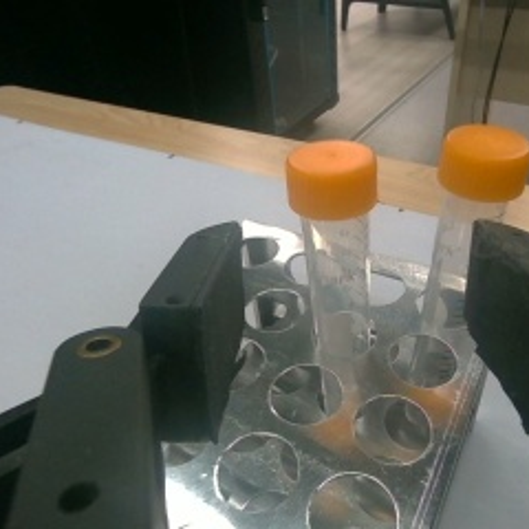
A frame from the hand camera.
[request] Looking from the camera, should the label 'the orange-capped tube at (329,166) is on the right of the orange cap at (486,162)' be rejected?
[reply] Yes
[request] Which side of the orange cap at (486,162), right or left from the camera's view, is nearer to the orange-capped tube for a hand to reach in?
[reply] Left
